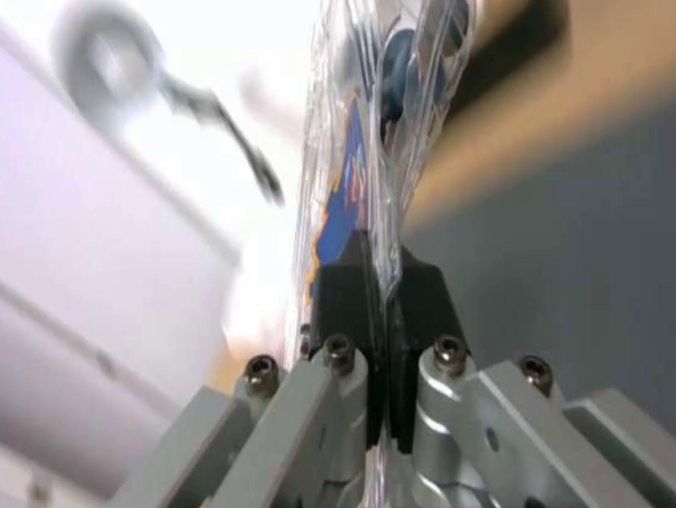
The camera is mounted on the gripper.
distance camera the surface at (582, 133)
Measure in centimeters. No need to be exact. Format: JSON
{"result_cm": 34}
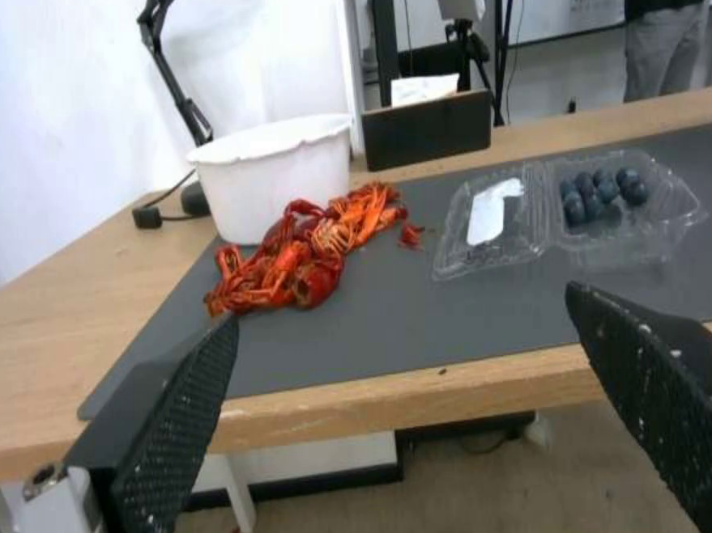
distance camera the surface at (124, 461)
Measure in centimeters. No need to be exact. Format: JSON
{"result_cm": 7}
